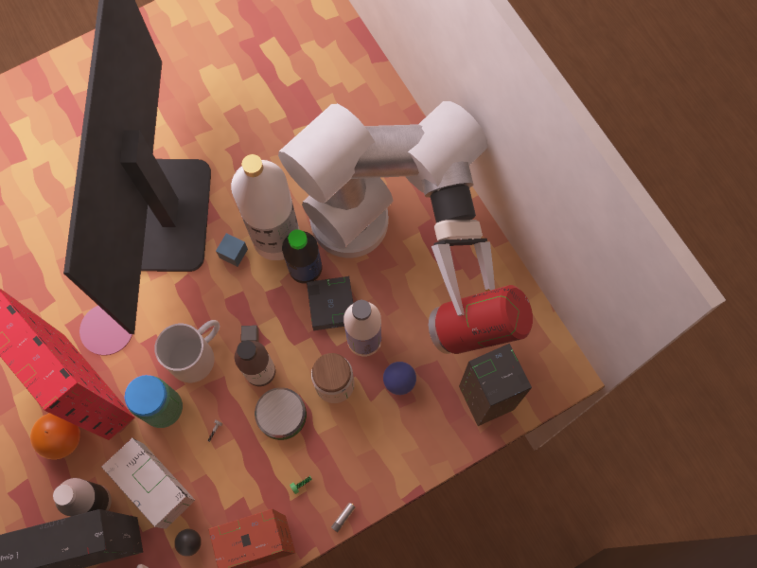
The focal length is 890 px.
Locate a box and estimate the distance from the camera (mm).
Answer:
(57, 372), 1240 mm

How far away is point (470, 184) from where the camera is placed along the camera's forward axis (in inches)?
56.80

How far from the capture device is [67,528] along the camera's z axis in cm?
126.6

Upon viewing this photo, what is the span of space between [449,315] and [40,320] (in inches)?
25.84

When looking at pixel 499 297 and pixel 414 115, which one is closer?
pixel 499 297

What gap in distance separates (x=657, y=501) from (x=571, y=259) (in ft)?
3.713

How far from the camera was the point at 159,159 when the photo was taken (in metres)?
1.657

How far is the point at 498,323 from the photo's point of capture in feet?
4.463

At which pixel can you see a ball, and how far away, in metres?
[187, 542], 1.415 metres

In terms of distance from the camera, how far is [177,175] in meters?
1.647

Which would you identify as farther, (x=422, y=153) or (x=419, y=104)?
(x=419, y=104)

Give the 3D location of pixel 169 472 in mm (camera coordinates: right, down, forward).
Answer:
(-348, 315, 1482)

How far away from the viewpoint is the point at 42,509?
1.474 m

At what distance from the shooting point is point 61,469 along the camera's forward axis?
4.902 ft

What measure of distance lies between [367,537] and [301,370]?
0.850m

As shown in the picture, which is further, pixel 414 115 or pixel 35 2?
pixel 35 2

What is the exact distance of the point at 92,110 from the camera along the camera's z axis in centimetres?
123.4

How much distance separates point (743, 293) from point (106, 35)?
1.830 m

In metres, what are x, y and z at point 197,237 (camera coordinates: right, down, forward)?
(-0.328, -0.085, 1.609)
